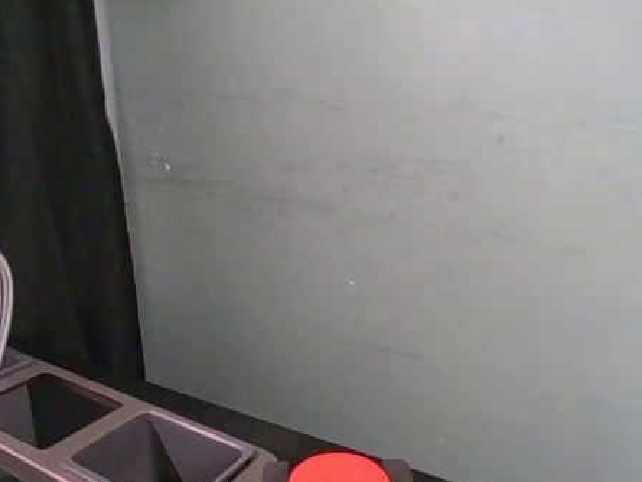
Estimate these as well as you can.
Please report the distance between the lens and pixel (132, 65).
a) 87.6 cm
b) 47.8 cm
a
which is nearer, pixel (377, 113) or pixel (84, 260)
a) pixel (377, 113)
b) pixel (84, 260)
a
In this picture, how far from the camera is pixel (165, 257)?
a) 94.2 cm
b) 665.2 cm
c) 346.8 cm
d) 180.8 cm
a
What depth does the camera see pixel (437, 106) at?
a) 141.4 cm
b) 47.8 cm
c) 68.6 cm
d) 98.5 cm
c
